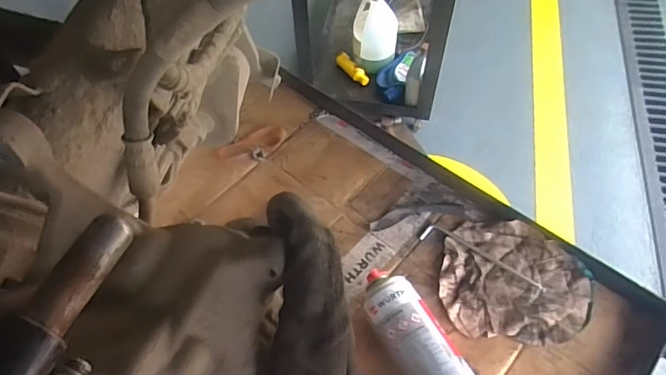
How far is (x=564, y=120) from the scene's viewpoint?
1.784 meters

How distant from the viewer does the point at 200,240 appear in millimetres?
190

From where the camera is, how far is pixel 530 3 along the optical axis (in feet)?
6.834

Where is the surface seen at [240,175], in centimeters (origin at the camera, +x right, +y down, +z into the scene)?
(-14.2, -1.9, 77.2)

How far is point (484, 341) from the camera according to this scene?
0.606 m

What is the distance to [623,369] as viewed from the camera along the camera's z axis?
573 millimetres

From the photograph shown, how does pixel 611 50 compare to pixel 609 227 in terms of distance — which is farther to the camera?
pixel 611 50

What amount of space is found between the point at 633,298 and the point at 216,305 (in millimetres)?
588

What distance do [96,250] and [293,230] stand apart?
6.3 centimetres

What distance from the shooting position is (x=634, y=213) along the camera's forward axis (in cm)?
157.8

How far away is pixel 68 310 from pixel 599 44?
7.249 feet

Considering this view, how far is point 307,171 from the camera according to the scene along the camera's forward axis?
29.88 inches

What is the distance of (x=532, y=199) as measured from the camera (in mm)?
1684

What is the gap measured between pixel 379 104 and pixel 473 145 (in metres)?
0.359

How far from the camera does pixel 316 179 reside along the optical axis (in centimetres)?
74.9

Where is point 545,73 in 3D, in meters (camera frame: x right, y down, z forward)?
(0.776, -0.419, 1.896)

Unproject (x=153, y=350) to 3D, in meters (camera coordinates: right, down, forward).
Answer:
(-0.055, 0.050, 0.153)

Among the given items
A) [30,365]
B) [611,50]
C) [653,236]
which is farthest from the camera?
[611,50]

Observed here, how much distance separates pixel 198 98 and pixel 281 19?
1.209 m

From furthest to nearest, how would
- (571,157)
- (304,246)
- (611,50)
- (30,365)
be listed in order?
1. (611,50)
2. (571,157)
3. (304,246)
4. (30,365)

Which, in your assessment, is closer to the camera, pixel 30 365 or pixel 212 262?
pixel 30 365

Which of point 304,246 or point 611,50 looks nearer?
point 304,246

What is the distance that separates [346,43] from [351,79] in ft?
0.685
